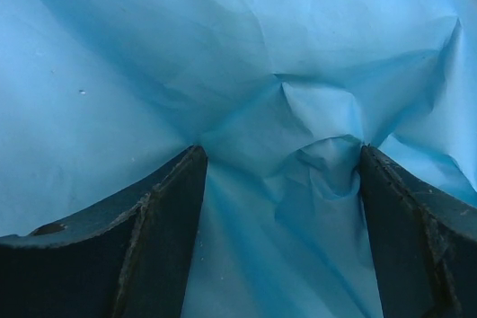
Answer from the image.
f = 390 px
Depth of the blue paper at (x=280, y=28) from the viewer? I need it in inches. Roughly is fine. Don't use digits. five inches
